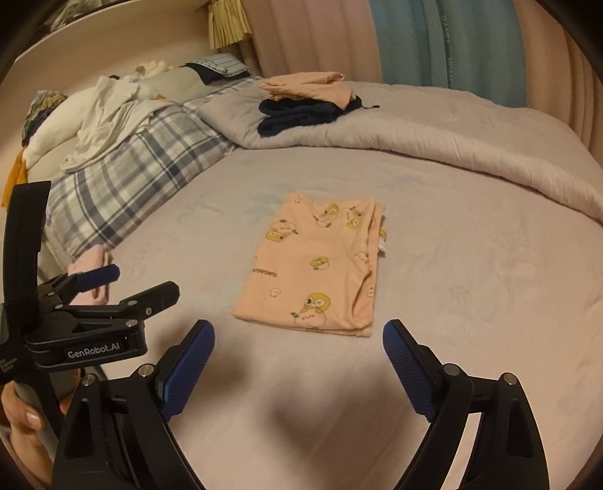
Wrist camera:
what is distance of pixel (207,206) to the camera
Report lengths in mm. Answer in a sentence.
Pixel (207,206) has a depth from the camera of 418mm.
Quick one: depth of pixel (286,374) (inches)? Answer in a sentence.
The estimated depth of pixel (286,374) from the camera is 7.8in.
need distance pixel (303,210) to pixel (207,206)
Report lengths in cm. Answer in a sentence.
Taking depth into account, pixel (303,210) and pixel (207,206) are 23.0cm apart.
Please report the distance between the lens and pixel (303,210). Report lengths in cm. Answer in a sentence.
Measured from the camera, pixel (303,210) is 28.7cm away.
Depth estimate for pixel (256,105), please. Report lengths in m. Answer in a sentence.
Seen from the camera, pixel (256,105) lies at a depth of 0.577m.
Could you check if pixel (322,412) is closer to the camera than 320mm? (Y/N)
Y
